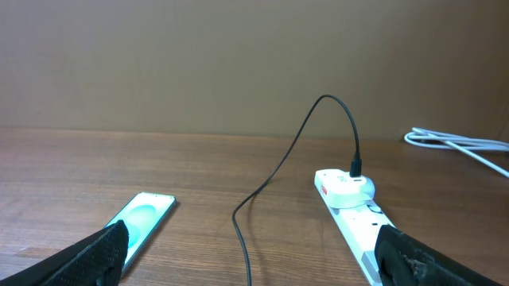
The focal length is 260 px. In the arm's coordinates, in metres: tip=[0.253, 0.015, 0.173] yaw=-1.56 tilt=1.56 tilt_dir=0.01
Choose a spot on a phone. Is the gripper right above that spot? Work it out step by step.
Phone: at (144, 213)
Where the gripper would land: below the picture
Gap right in the picture ≈ -0.158 m
Gap up in the picture ≈ 0.223 m
Picture right, in the arm's axes = (cos(yaw), sin(yaw)) = (cos(-1.56), sin(-1.56)) = (0.011, -1.000)
Picture up, in the arm's axes = (-sin(yaw), cos(yaw)) = (1.000, 0.011)
Move = gap right · picture right + gap up · picture up = -0.158 · (0.011, -1.000) + 0.223 · (1.000, 0.011) = (0.221, 0.160) m
New position = tip + move = (0.253, 0.015) + (0.221, 0.160) = (0.474, 0.175) m
Length of the move = √(0.221² + 0.160²) = 0.273 m
Lined up (within 0.02 m)? 0.273 ≥ 0.02, so no
